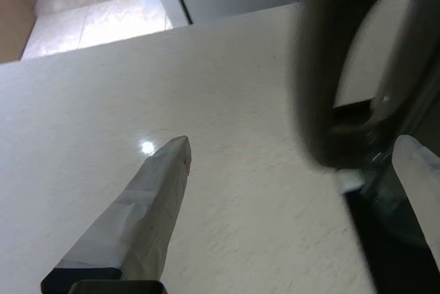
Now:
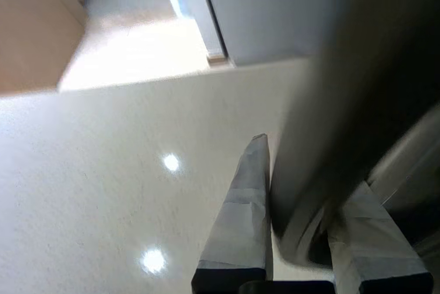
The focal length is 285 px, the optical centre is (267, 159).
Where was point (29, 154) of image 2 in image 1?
[9, 124]
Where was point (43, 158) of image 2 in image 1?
[25, 126]
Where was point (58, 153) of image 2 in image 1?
[40, 120]
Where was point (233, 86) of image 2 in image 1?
[209, 40]
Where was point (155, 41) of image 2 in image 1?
[116, 21]
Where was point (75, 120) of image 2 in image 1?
[52, 87]
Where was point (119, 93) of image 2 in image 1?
[93, 57]
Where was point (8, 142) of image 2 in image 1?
out of view
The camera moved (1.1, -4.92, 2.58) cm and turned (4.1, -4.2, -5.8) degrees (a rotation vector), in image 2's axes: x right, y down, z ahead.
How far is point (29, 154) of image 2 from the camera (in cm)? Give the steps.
Match in image 1: (9, 124)
Lens distortion: small
With the camera's turn undone = (9, 124) rotated by (-4.1, 4.2, 5.8) degrees = (50, 123)
Shift in y = 123 - 154 = -31 px
Pixels from centre = 123 - 159 = -36 px
Depth = (focal length * move down - pixels from centre * move ahead) / shift = (285 * (-4.92) - (-36) * 2.58) / (-31) = (-1402.2 - (-92.88)) / (-31) = -1309.32 / (-31) = 42.2 cm
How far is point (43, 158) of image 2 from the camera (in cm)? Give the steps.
Match in image 1: (25, 126)
Lens distortion: small
With the camera's turn undone = (25, 126) rotated by (-4.1, 4.2, 5.8) degrees = (64, 126)
Shift in y = 126 - 158 = -32 px
Pixels from centre = 126 - 159 = -33 px
Depth = (focal length * move down - pixels from centre * move ahead) / shift = (285 * (-4.92) - (-33) * 2.58) / (-32) = (-1402.2 - (-85.14)) / (-32) = -1317.06 / (-32) = 41.2 cm
